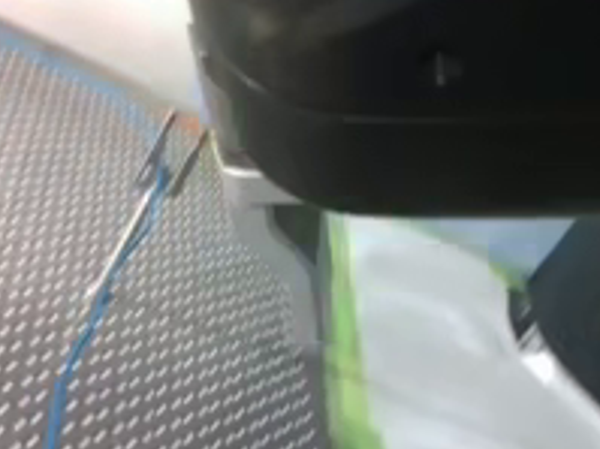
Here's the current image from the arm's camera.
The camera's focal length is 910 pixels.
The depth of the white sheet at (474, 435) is 83 centimeters.
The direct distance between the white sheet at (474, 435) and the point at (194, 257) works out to 30 centimeters.
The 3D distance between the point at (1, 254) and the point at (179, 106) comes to 41 centimeters.
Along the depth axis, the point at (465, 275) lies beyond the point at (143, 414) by 49 centimeters.
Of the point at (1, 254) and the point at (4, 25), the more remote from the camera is the point at (4, 25).
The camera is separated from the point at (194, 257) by 83 centimeters.
